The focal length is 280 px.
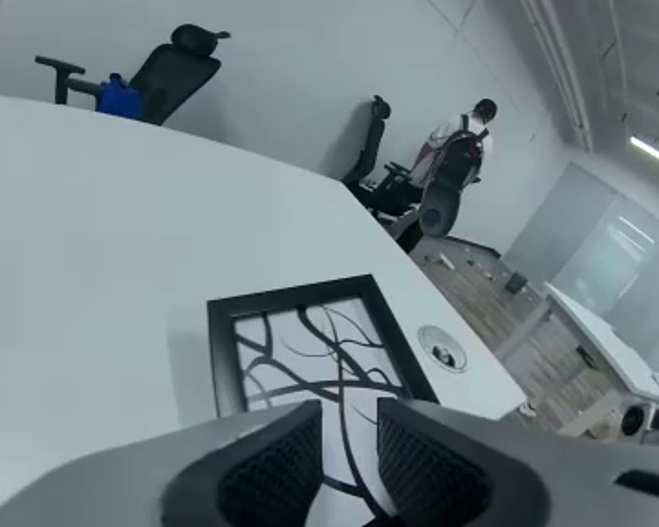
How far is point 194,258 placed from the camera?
0.24 meters

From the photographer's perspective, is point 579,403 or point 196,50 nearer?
point 196,50

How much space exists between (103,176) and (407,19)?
2.61 meters

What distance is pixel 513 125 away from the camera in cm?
305.0

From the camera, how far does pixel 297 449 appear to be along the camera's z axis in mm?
88

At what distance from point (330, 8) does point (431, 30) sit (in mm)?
981

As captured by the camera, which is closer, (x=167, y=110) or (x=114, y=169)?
(x=114, y=169)

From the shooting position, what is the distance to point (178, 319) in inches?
7.03

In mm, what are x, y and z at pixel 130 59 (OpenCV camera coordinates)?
(-1247, -1249, 1290)

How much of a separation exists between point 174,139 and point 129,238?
32.2 centimetres

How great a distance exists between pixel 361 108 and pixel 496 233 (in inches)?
146.71

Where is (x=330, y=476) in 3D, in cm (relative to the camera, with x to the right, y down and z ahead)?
(-0.1, 11.2, 12.4)

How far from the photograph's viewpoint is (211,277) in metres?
0.23

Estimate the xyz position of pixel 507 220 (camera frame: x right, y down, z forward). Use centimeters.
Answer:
(323.8, -79.4, 443.2)

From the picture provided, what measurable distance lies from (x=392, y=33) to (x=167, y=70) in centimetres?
178.5

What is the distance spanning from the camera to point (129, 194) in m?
0.26

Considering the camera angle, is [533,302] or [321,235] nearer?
[321,235]

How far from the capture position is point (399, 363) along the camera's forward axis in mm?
208

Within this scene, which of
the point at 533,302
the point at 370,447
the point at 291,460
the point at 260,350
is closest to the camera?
the point at 291,460

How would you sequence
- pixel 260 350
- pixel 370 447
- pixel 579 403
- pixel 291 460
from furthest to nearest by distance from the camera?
pixel 579 403 > pixel 260 350 > pixel 370 447 > pixel 291 460

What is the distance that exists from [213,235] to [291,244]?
92 mm

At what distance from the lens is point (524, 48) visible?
2.33 metres

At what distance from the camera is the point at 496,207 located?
13.267 feet
